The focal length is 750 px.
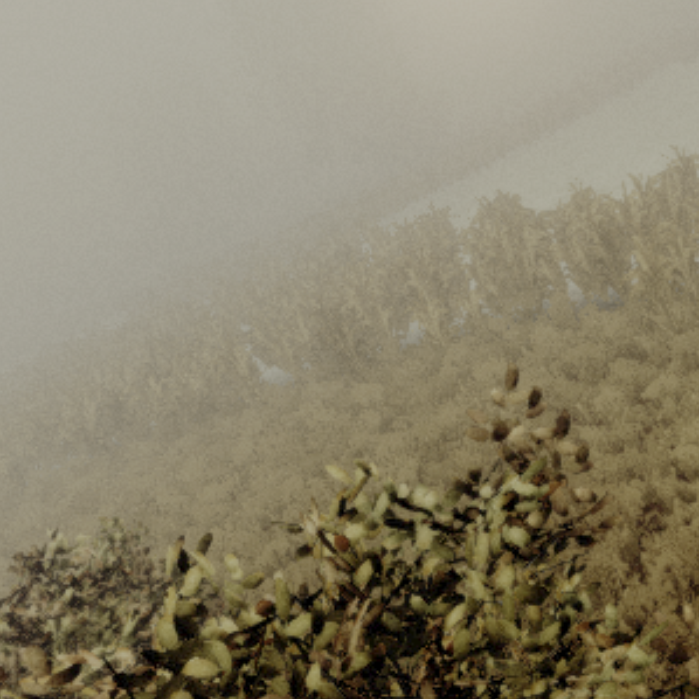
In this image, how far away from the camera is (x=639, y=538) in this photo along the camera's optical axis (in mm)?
7443

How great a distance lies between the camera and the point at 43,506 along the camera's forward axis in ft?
62.2

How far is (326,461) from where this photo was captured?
41.0 feet

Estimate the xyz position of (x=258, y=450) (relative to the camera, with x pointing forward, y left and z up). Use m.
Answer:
(14.54, 1.55, -1.84)

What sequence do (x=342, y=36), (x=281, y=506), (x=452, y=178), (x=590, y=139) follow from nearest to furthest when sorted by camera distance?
(x=281, y=506)
(x=590, y=139)
(x=452, y=178)
(x=342, y=36)

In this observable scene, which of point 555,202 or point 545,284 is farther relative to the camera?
point 555,202

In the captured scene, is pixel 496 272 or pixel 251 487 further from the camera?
pixel 496 272

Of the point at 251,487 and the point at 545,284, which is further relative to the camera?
the point at 545,284

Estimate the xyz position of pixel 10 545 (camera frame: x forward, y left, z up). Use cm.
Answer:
(1823, 715, -426)

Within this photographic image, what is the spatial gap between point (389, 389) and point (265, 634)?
11.2 m

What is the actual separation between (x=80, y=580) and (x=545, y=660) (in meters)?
5.07

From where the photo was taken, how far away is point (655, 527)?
7488mm

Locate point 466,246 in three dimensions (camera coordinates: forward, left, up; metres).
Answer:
(18.40, -3.00, 2.59)

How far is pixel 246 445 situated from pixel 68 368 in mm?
23547

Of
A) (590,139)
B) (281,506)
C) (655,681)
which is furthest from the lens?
(590,139)

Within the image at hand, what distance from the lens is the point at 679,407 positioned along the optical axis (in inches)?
347

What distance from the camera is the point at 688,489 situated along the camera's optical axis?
7367mm

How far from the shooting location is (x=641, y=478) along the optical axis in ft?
27.2
